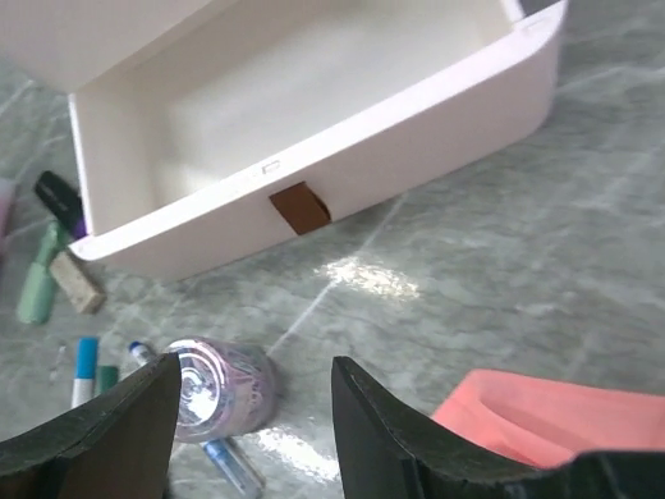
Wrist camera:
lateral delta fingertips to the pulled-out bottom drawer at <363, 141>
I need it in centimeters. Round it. Right: 5 cm
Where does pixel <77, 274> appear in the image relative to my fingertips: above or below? Above
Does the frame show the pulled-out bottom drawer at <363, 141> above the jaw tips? Yes
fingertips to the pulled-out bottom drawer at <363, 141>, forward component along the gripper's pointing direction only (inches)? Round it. Roughly 5 in
